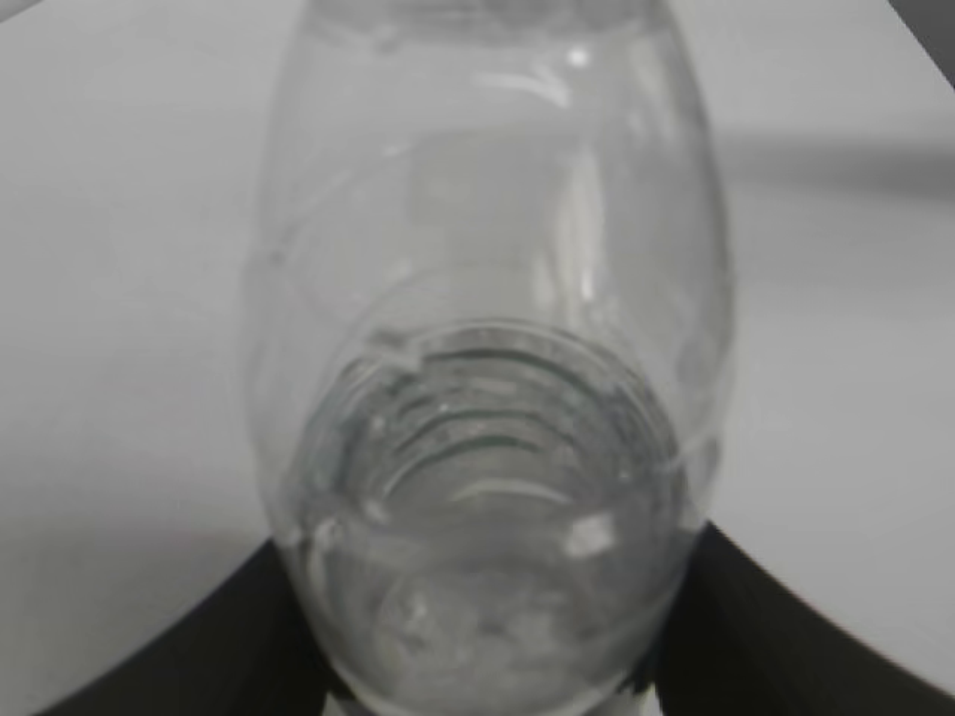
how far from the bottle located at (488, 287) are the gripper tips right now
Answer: 156 mm
